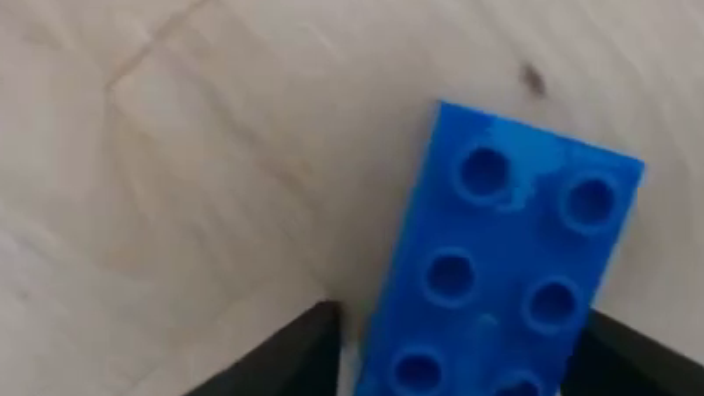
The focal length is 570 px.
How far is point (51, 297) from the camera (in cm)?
9.7
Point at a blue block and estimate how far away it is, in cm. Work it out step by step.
Position in the image: (522, 195)
Endpoints: (386, 283), (574, 343)
Apparent size = √((574 − 386)² + (343 − 283)²) = 197 px
Real size ≈ 2.9 cm
Distance = focal length × real size ÷ apparent size = 570 × 2.9 ÷ 197 = 8.4 cm
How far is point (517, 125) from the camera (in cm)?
7.7
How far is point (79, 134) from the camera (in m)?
0.091
